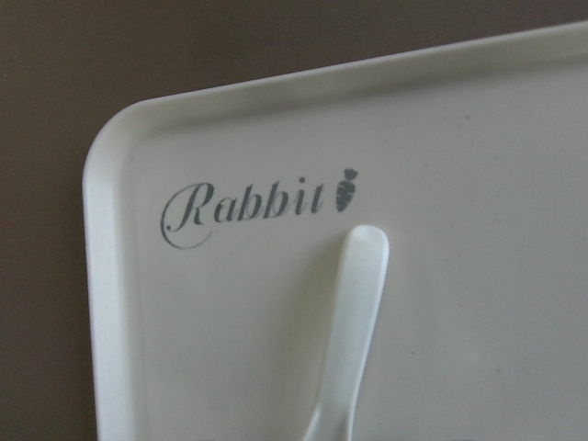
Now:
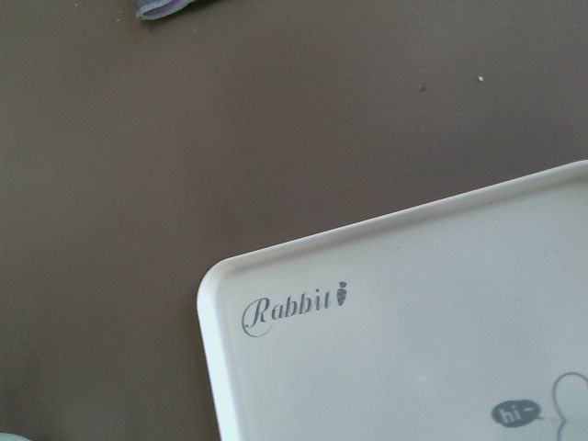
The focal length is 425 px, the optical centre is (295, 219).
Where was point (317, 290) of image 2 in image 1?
[302, 180]
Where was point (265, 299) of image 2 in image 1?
[206, 186]
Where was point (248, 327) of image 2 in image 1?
[170, 231]
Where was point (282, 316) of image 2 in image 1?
[233, 218]
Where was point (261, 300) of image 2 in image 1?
[199, 187]
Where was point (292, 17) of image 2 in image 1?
out of view
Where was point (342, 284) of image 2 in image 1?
[349, 173]
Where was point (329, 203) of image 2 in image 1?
[348, 24]
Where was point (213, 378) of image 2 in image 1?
[95, 310]
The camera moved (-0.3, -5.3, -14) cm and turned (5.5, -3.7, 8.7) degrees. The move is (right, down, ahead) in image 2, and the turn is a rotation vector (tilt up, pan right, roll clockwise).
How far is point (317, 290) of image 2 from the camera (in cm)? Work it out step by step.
In image 1: (302, 180)
Lens distortion: small
With the camera's turn undone = (302, 180) rotated by (-5.5, 3.7, -8.7) degrees = (326, 218)
Shift in y = 218 - 290 = -72 px
Pixels from centre = 218 - 219 = -1 px
Depth = (focal length * move down - pixels from centre * move ahead) / shift = (425 * (-5.3) - (-1) * (-14)) / (-72) = (-2252.5 - 14) / (-72) = -2266.5 / (-72) = 31.5 cm
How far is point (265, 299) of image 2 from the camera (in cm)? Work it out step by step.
In image 1: (206, 186)
Lens distortion: small
With the camera's turn undone = (206, 186) rotated by (-5.5, 3.7, -8.7) degrees = (233, 238)
Shift in y = 238 - 299 = -61 px
Pixels from centre = 238 - 219 = 19 px
Depth = (focal length * move down - pixels from centre * move ahead) / shift = (425 * (-5.3) - 19 * (-14)) / (-61) = (-2252.5 - (-266)) / (-61) = -1986.5 / (-61) = 32.6 cm
